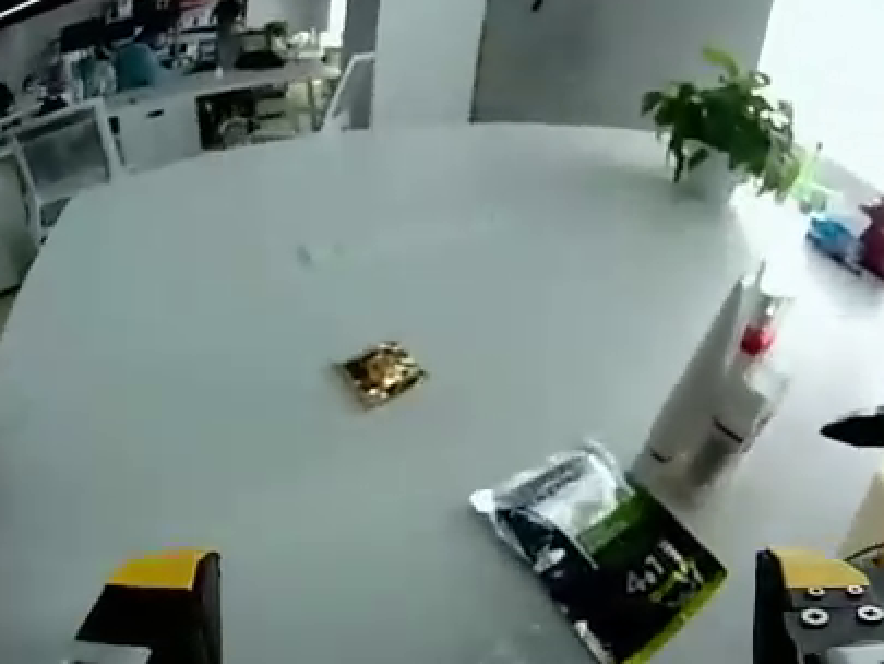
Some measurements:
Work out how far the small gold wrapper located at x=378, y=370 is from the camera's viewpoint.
39.3 cm
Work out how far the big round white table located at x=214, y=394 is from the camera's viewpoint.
34.8 cm
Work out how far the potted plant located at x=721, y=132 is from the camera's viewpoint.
81.4 cm
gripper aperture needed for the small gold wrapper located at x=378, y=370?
6.1 cm
